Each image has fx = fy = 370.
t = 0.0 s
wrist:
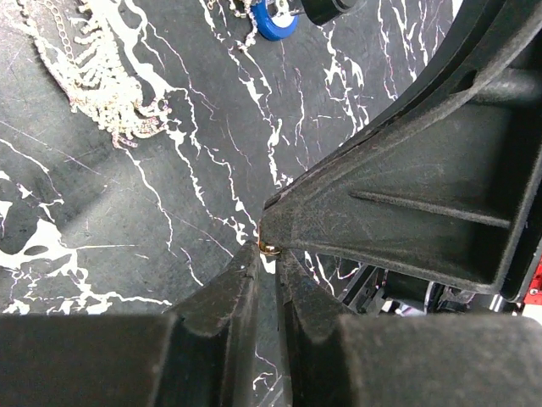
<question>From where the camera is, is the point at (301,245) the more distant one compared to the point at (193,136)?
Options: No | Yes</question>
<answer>No</answer>
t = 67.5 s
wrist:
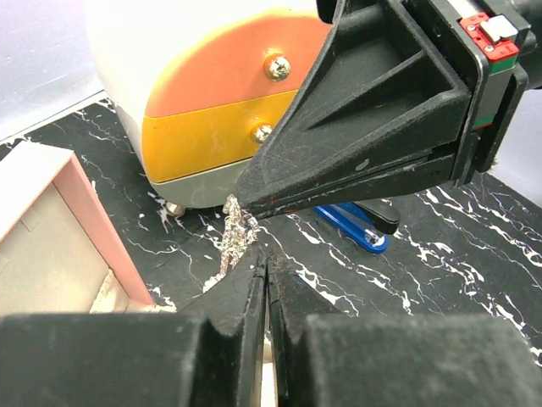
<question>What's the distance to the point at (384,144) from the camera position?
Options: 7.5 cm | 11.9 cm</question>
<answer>11.9 cm</answer>
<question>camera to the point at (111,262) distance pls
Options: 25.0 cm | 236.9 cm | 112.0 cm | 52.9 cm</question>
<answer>25.0 cm</answer>
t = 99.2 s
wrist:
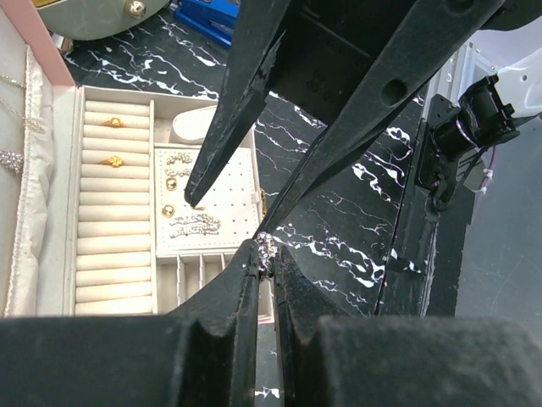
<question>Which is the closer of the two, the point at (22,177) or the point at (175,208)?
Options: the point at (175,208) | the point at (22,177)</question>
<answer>the point at (22,177)</answer>
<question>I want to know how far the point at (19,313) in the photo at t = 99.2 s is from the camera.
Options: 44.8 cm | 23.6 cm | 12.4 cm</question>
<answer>23.6 cm</answer>
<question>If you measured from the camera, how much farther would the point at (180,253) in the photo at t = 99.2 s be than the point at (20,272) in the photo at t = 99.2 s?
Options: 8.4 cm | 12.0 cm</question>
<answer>8.4 cm</answer>
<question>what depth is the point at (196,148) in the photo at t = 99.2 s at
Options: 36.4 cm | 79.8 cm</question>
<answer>36.4 cm</answer>
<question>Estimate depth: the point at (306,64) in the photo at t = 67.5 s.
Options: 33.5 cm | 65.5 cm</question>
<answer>33.5 cm</answer>
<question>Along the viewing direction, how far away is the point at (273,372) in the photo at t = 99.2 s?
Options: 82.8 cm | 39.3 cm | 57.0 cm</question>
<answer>39.3 cm</answer>
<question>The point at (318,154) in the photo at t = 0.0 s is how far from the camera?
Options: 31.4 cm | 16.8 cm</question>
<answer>31.4 cm</answer>
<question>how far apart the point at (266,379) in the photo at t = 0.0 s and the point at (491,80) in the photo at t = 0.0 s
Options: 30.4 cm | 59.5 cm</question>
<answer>30.4 cm</answer>
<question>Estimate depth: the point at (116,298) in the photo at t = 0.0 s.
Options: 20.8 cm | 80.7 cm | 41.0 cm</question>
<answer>20.8 cm</answer>
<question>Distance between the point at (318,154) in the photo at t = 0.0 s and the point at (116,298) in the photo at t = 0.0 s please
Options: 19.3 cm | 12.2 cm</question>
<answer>19.3 cm</answer>
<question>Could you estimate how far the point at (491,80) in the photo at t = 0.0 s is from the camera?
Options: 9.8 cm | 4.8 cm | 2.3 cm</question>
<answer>9.8 cm</answer>
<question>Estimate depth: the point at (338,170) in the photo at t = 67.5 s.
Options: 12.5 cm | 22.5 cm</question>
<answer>12.5 cm</answer>
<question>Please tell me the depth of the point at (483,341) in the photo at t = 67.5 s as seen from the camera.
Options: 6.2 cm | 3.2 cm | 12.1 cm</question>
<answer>3.2 cm</answer>
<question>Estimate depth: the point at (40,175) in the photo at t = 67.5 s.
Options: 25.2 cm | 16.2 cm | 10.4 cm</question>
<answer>16.2 cm</answer>
